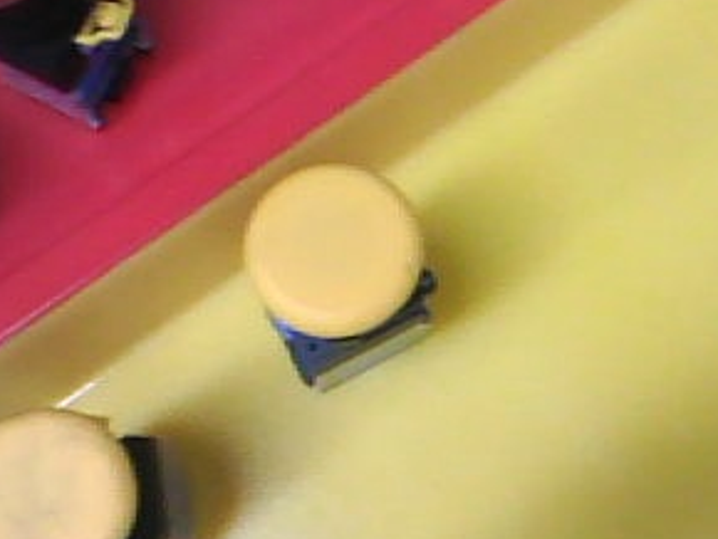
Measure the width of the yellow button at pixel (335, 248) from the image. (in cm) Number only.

3.6

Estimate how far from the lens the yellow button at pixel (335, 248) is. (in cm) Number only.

25.8

